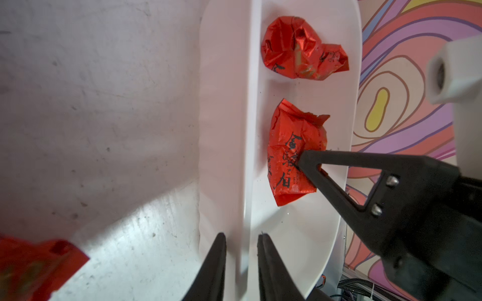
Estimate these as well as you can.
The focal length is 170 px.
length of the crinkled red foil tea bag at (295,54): 82mm
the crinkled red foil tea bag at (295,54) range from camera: 142mm
